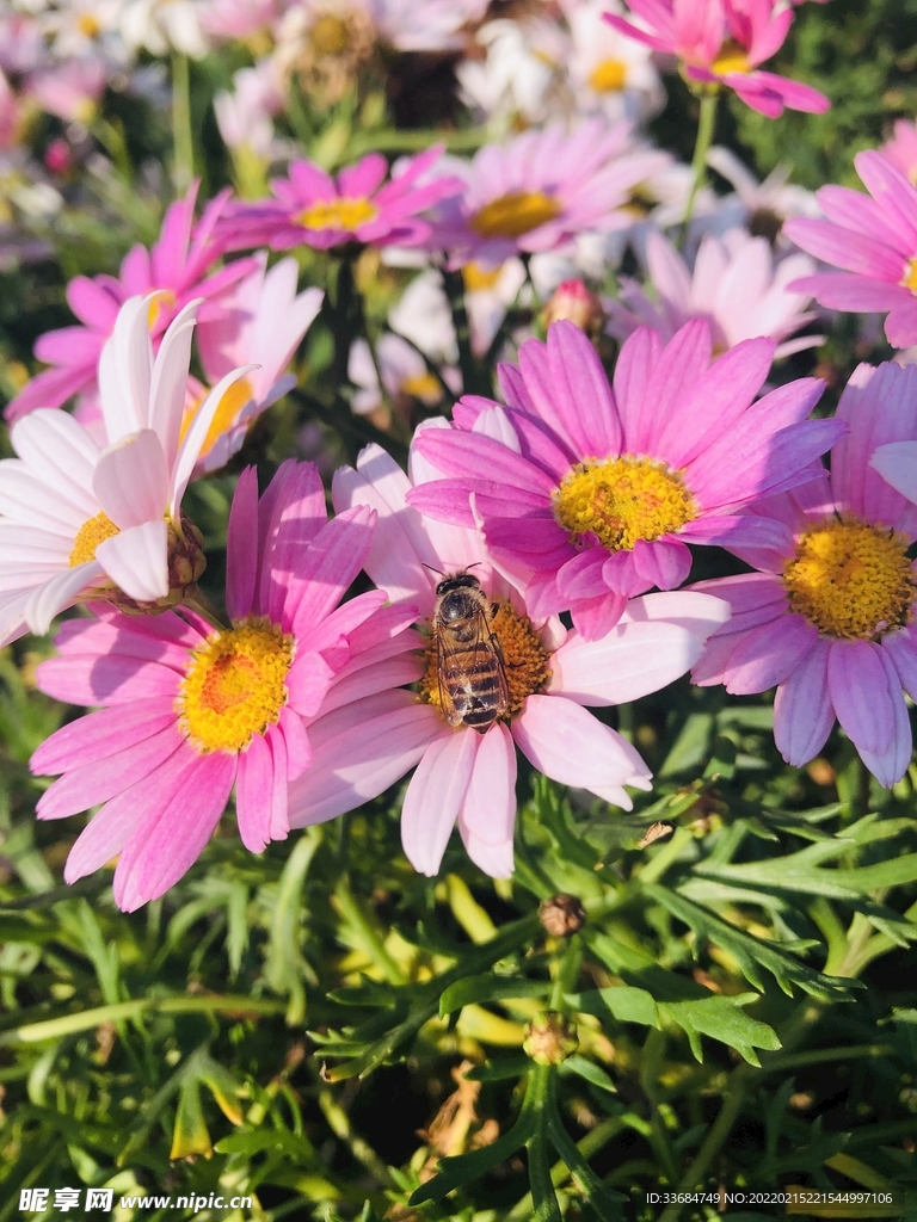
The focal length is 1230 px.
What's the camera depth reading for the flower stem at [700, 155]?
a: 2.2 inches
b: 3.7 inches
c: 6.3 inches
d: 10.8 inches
c
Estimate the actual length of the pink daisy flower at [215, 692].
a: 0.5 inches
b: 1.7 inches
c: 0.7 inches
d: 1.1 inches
b
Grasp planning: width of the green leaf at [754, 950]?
0.5 inches.
